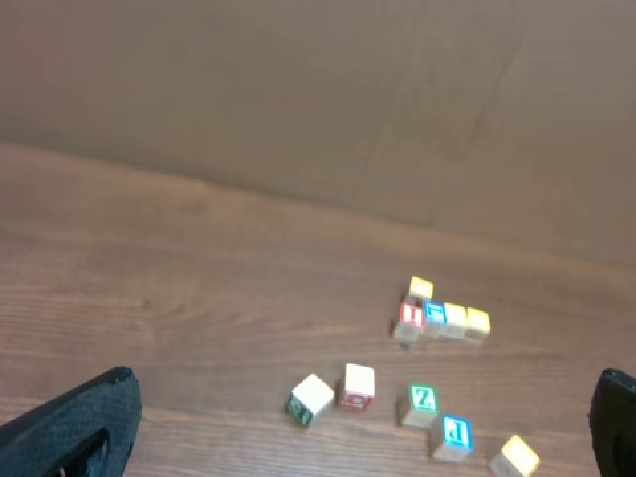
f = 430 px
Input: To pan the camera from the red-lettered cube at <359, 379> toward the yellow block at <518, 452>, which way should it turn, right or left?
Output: Right.
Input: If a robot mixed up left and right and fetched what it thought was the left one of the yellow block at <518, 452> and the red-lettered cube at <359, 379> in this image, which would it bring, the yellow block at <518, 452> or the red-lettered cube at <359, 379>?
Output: The yellow block.
